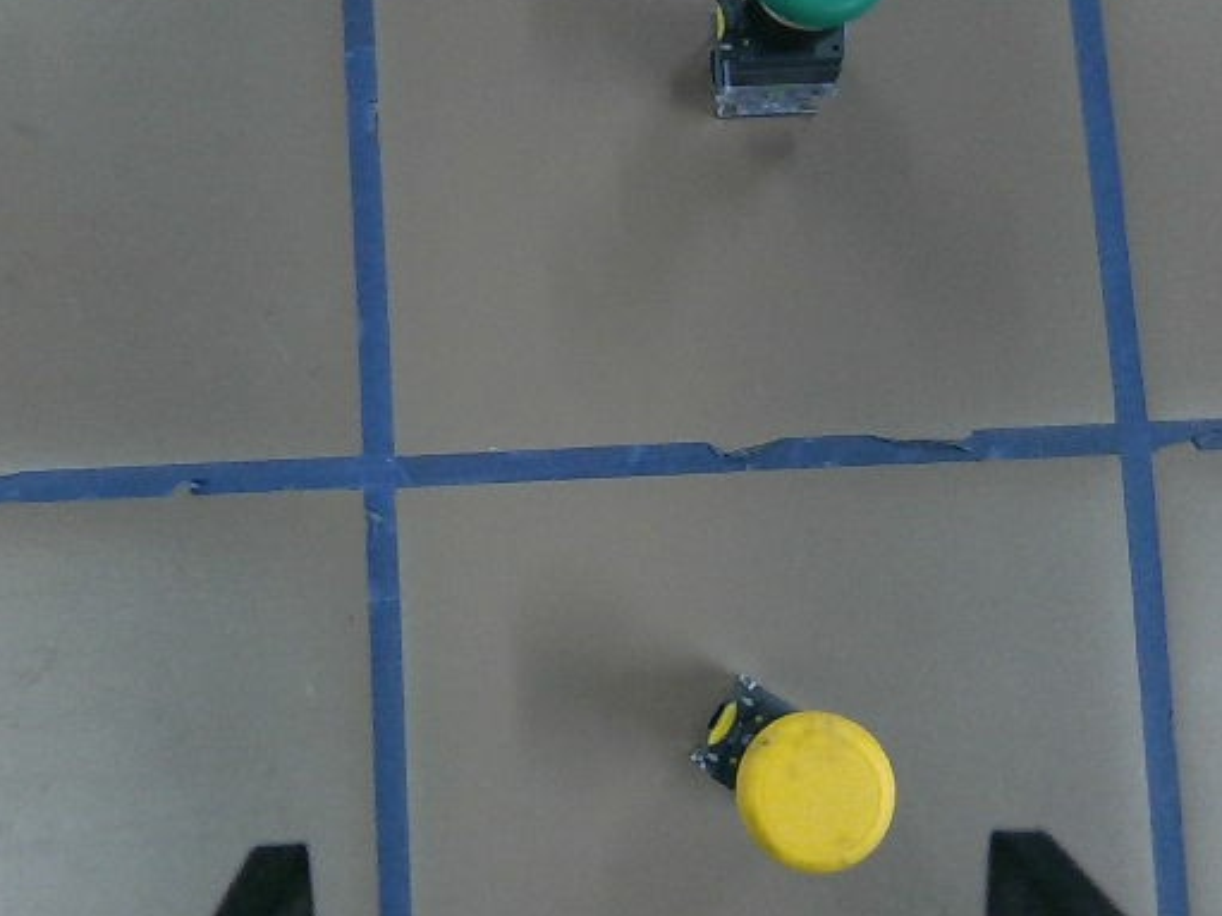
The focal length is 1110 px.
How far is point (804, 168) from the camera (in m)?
0.355
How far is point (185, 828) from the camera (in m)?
0.340
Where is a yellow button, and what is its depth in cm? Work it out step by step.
Location: (819, 778)
Opposite edges: (737, 792), (895, 792)
Apparent size = 895 - 737 = 158 px
Physical size ~ 3.6 cm
Distance from the camera = focal length * physical size / apparent size = 1110 * 3.6 / 158 = 25.3 cm
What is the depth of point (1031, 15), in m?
0.359
